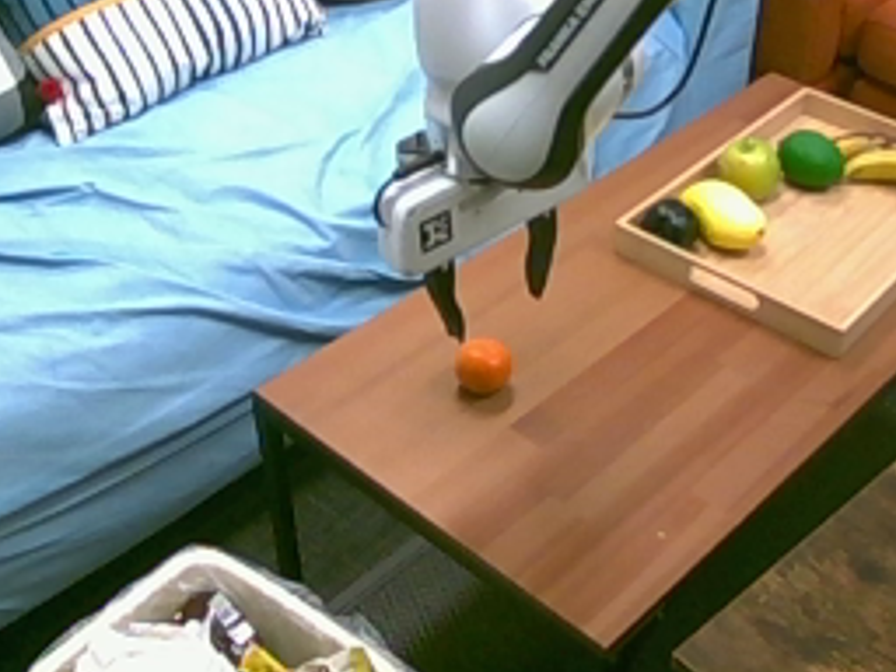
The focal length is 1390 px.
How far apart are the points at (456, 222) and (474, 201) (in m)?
0.023
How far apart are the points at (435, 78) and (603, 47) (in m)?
0.205
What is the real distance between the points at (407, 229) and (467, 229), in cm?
6.2
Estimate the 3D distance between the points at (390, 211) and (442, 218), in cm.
4.7
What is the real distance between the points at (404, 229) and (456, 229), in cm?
5.3
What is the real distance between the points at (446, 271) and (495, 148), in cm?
22.8
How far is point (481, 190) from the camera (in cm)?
113.4
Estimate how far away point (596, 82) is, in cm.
91.1
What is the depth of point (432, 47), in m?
1.044
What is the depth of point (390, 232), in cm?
110.7
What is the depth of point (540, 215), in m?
1.199
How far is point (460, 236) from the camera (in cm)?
113.8
